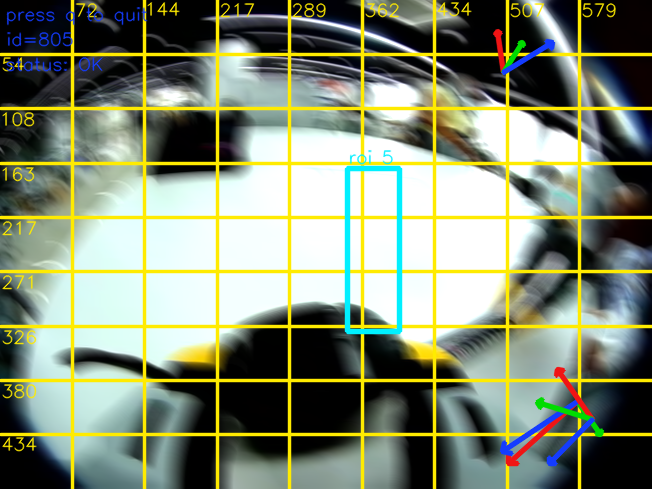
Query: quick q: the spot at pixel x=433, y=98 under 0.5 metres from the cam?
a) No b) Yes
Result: a
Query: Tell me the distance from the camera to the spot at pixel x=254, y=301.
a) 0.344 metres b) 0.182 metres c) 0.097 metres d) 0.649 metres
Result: b
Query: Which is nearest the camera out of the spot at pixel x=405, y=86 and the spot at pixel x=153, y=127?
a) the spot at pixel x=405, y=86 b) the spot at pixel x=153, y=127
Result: b
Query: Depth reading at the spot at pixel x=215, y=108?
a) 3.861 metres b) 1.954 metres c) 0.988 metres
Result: a
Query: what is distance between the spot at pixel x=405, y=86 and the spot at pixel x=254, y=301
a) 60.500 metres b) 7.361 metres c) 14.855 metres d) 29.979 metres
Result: b
